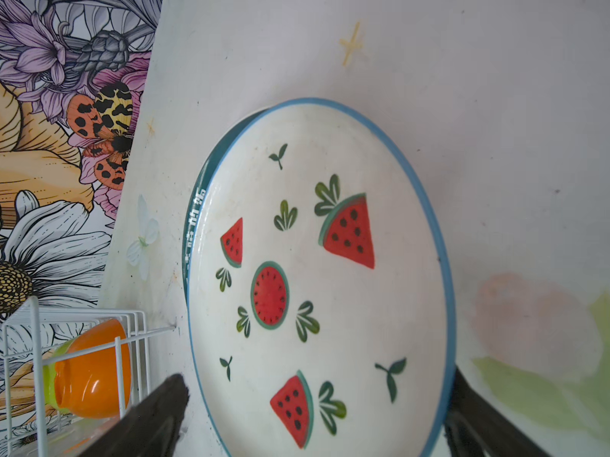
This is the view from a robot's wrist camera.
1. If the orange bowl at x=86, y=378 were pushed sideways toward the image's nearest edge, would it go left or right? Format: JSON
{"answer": "left"}
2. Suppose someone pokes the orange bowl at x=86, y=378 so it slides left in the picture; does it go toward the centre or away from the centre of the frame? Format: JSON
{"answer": "away from the centre"}
